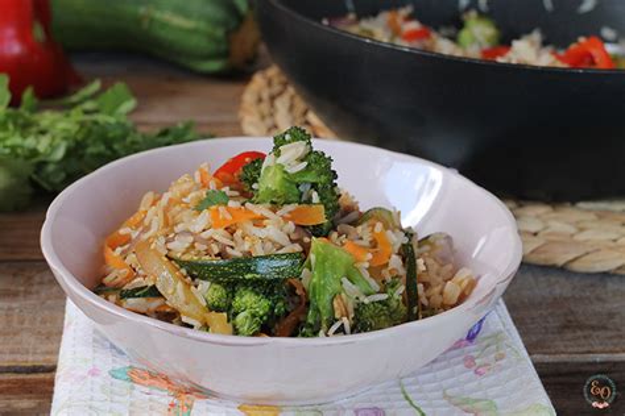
What depth would a depth sensor at the camera report for the green zucchini at pixel (244,267)? Report lengths in inches.
21.6 in
Is the gap between the camera and the surface at (15,54) smaller than 20 in?
No
Does the red bell pepper at pixel (587,55) or the broccoli floret at pixel (296,181) sit farther from the camera?
The red bell pepper
How far is the red bell pepper at pixel (587,55) from the green zucchini at pixel (244,267)? Report lengths in inches.
13.2 in
Camera distance of the surface at (0,144)? Report lengths in inches.
28.8 in
What depth would a depth sensor at the camera report for the surface at (480,165)? Report lengths in inches.
28.2 in
